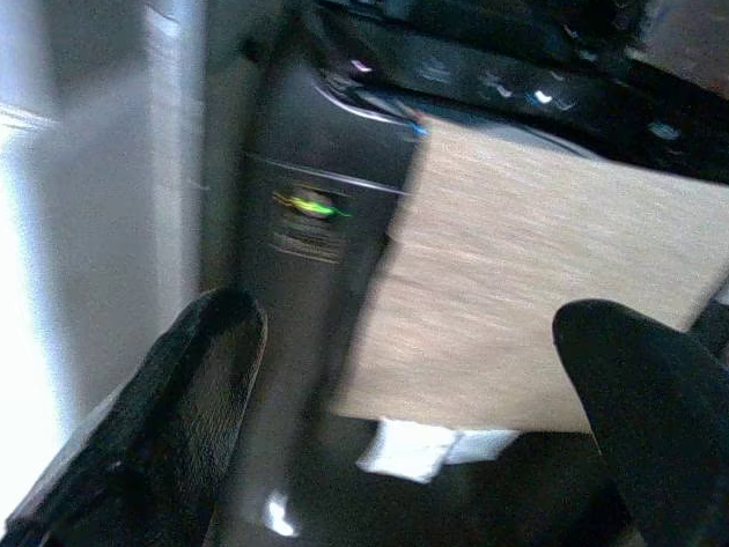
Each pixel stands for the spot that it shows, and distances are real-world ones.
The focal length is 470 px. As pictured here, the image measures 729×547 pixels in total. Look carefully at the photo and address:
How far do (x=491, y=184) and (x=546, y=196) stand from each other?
0.041 metres

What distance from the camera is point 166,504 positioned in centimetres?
6.3

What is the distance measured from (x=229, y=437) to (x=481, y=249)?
29.7cm

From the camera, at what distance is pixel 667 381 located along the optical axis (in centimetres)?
7.0

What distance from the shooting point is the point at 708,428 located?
6.0 centimetres

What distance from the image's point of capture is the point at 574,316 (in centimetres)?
10.1

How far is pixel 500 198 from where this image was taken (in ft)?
1.081

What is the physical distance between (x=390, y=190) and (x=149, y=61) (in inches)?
6.54

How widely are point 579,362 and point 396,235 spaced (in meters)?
0.258

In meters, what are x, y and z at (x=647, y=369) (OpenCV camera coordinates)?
(0.045, 0.015, 0.075)

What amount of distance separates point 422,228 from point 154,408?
0.300 metres

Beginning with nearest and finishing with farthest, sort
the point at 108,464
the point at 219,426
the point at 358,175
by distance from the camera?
the point at 108,464
the point at 219,426
the point at 358,175

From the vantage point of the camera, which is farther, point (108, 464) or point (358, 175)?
point (358, 175)

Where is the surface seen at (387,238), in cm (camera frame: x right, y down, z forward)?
(1.7, -2.6, 35.5)

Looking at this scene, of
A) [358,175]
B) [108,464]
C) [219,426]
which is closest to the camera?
[108,464]

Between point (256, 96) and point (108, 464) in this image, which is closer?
point (108, 464)

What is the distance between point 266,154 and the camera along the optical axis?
33.6cm

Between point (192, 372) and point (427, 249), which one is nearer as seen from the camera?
point (192, 372)

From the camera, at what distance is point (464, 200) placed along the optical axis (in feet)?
1.090

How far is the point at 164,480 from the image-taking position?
0.062 m

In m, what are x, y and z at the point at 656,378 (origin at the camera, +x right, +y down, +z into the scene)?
(0.045, 0.016, 0.072)

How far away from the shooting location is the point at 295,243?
0.365 metres
